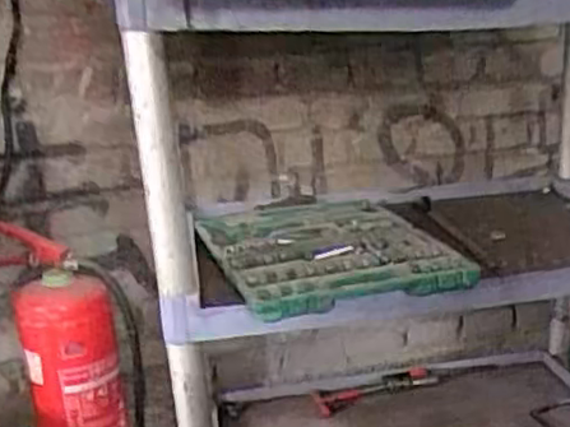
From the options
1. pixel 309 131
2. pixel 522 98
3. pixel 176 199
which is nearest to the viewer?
pixel 176 199

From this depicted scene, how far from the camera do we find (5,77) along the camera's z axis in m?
1.137

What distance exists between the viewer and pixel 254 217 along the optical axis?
113.5 cm

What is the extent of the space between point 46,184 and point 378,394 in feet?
1.963

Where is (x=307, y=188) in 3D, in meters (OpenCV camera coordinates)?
(0.044, -0.038, 1.313)

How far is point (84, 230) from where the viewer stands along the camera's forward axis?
48.46 inches

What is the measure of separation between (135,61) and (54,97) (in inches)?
17.22

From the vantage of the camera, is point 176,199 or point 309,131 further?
point 309,131

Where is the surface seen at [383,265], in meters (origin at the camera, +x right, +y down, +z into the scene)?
(0.114, 0.060, 0.893)

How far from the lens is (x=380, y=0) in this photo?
788 millimetres

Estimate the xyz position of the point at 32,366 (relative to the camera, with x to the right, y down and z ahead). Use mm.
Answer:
(-332, 211, 1115)

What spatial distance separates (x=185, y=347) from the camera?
0.888 meters

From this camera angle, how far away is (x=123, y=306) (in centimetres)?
122.4

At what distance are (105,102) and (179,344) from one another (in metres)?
0.442

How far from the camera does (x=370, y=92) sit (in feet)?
4.210

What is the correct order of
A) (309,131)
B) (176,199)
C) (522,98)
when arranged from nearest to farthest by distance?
(176,199) < (309,131) < (522,98)

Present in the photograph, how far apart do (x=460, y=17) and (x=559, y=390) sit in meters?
0.711

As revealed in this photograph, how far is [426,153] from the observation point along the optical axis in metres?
1.380

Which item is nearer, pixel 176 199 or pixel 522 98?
pixel 176 199

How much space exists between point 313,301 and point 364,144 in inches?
22.56

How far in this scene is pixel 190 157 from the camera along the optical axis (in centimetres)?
122.0

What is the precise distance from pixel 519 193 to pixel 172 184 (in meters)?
0.641
